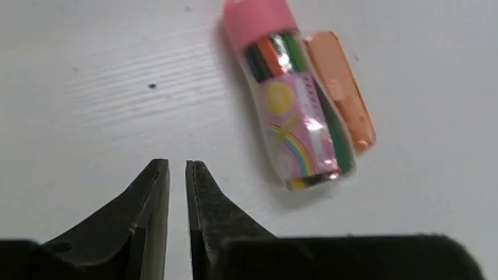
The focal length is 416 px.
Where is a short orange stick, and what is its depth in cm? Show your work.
Location: (343, 89)
Edge pixels: (316, 33), (368, 149)
Size in pixels = sqrt((368 - 316)^2 + (149 - 33)^2) = 127 px
Real size ≈ 8.5 cm
Depth = focal length * real size / size in pixels = 416 * 8.5 / 127 = 27.8 cm
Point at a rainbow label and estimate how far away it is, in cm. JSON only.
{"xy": [290, 101], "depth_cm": 23.8}
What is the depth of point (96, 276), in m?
0.05
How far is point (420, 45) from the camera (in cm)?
30.0
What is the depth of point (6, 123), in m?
0.26
